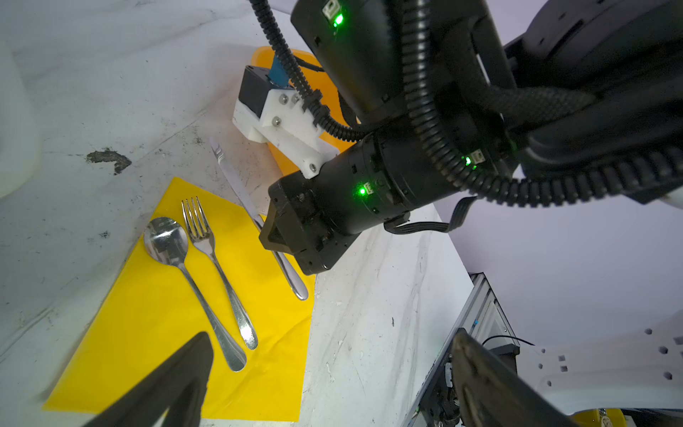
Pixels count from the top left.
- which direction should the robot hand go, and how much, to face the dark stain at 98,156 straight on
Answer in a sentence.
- Lining up the fingers on the dark stain at 98,156 means moving them 23.0 cm to the left and 2.6 cm up.
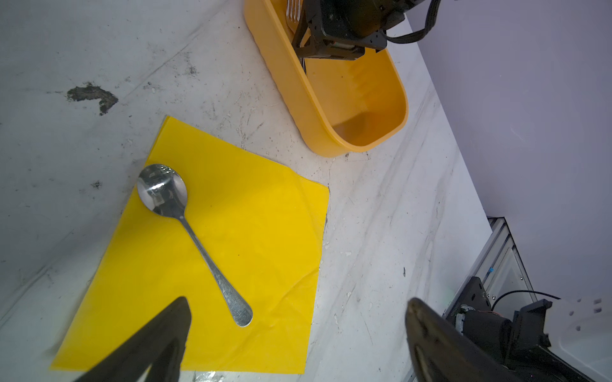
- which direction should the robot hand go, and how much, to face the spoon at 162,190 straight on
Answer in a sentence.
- Lining up the fingers on the spoon at 162,190 means moving them 11.7 cm to the left and 0.2 cm up.
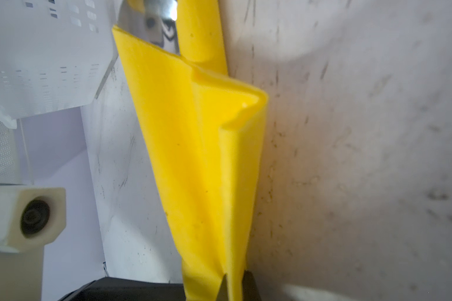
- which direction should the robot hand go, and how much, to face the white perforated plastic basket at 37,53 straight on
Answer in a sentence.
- Lining up the fingers on the white perforated plastic basket at 37,53 means moving them 16.5 cm to the left and 9.5 cm up.
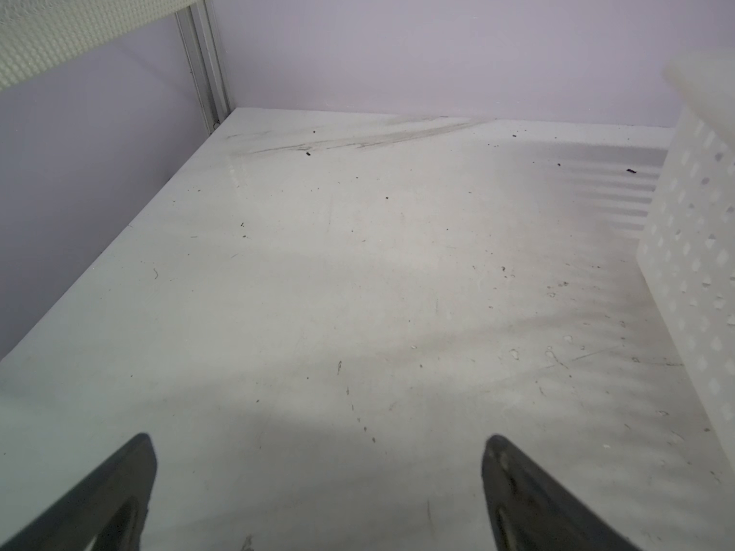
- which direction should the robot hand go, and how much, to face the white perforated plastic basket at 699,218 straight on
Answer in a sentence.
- Lining up the fingers on the white perforated plastic basket at 699,218 means moving them 17.8 cm to the right and 3.9 cm up.
